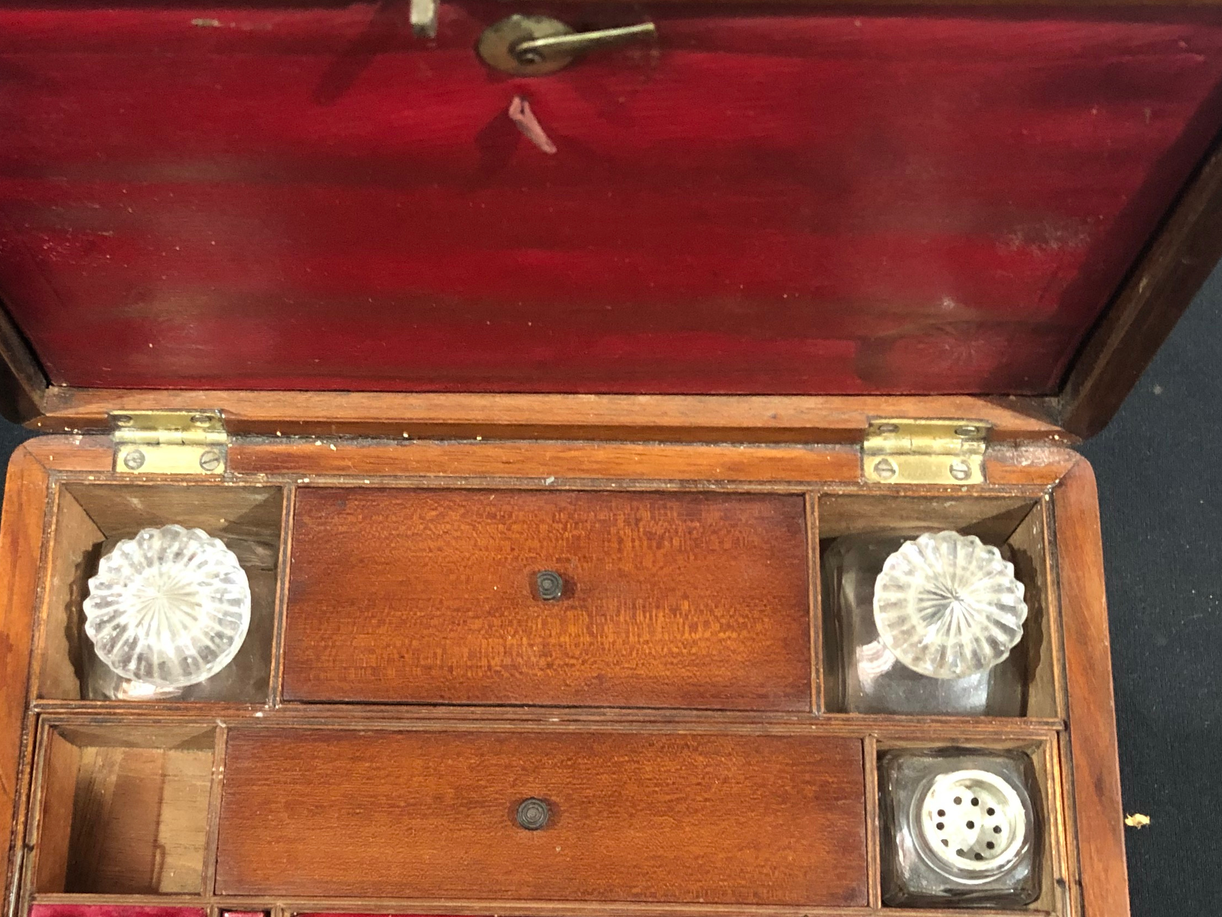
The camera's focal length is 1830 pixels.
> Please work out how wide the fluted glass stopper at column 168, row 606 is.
roughly 4.2 cm
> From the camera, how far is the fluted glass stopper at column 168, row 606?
roughly 45.1 cm
